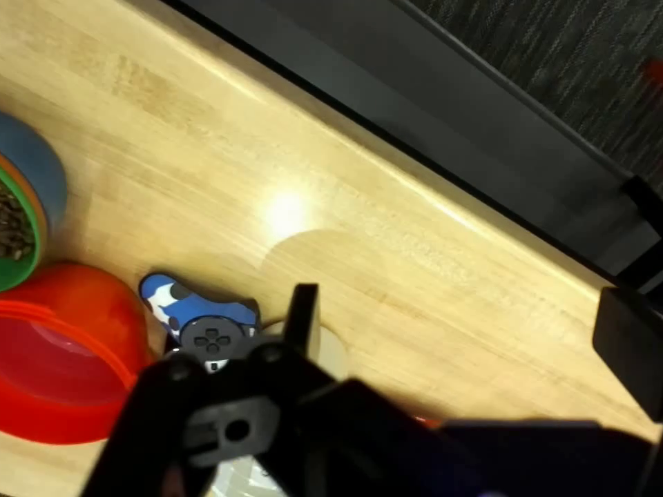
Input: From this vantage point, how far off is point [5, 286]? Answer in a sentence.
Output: In this image, the depth of point [5, 286] is roughly 352 mm.
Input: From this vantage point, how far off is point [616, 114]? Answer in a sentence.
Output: In this image, the depth of point [616, 114] is roughly 1305 mm.
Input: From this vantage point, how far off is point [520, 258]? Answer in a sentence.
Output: In this image, the depth of point [520, 258] is roughly 369 mm.
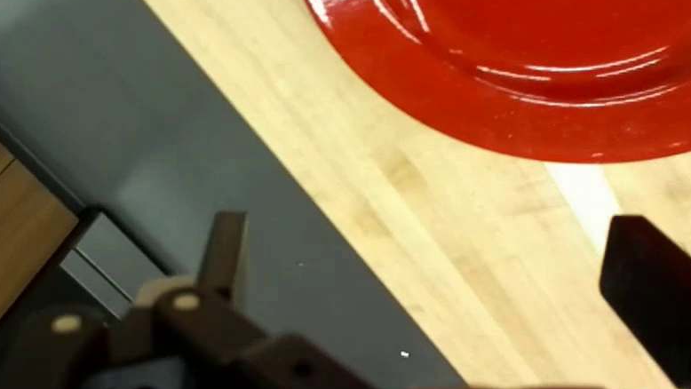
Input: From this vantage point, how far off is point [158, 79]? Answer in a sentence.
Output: In this image, the depth of point [158, 79] is roughly 1985 mm.
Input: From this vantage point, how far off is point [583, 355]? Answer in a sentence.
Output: In this image, the depth of point [583, 355] is roughly 530 mm.
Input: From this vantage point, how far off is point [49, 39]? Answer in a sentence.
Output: In this image, the depth of point [49, 39] is roughly 2018 mm.
